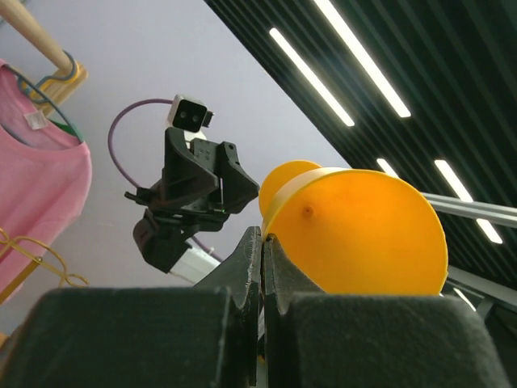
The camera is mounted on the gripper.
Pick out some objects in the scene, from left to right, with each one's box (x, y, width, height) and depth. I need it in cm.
- pink shirt: [0, 60, 92, 231]; 58.4 cm
- wooden clothes rack: [0, 0, 87, 304]; 51.0 cm
- yellow clothes hanger: [18, 50, 61, 54]; 58.6 cm

